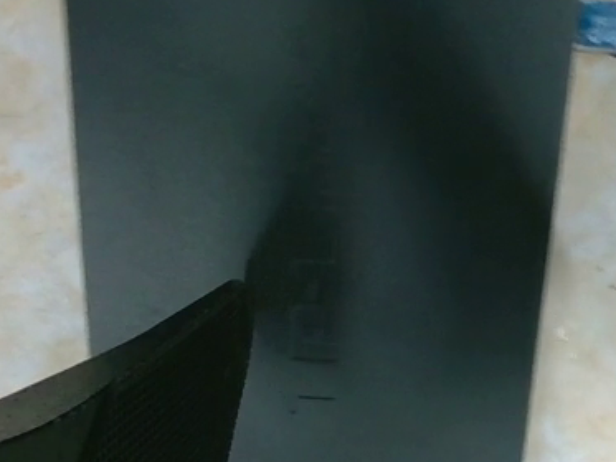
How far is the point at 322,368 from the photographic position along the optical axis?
0.533 ft

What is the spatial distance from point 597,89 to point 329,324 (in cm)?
8.1

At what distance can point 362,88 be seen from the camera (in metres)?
0.141

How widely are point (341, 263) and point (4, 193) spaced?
8.8 cm

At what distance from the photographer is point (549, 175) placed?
14.0 centimetres

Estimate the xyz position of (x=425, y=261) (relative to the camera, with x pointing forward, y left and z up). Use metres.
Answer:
(0.151, -0.025, -0.006)

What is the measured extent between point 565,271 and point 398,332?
48 millimetres

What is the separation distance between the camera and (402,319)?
0.156 m

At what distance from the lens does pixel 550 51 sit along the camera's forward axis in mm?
132

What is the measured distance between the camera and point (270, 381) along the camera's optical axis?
16.6 cm

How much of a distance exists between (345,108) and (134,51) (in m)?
0.042

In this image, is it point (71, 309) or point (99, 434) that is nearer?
point (99, 434)

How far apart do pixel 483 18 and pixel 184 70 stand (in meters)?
0.059

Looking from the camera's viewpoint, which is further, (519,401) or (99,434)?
(519,401)

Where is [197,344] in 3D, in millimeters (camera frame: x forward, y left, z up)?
(120, 17, -18)

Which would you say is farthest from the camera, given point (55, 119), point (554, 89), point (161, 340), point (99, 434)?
point (55, 119)

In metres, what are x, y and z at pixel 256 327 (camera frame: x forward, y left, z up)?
(0.162, 0.010, -0.021)

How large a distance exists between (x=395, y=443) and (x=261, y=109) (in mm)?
82

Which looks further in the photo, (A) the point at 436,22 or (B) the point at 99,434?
(A) the point at 436,22

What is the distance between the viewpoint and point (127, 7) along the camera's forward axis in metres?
0.143

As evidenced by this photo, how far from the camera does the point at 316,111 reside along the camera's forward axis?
0.144m

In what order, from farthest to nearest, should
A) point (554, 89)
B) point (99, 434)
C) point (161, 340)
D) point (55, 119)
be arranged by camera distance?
1. point (55, 119)
2. point (554, 89)
3. point (161, 340)
4. point (99, 434)

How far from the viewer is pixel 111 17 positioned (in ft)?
0.474
